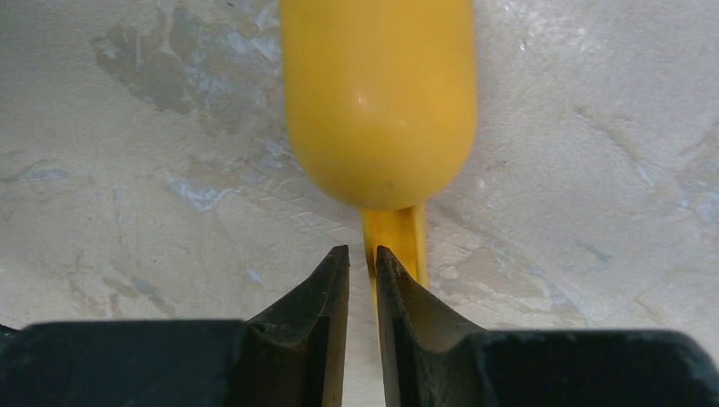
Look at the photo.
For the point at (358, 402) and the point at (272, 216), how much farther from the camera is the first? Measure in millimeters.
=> 59 mm
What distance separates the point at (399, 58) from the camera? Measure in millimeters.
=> 100 mm
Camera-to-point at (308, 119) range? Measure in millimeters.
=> 112 mm
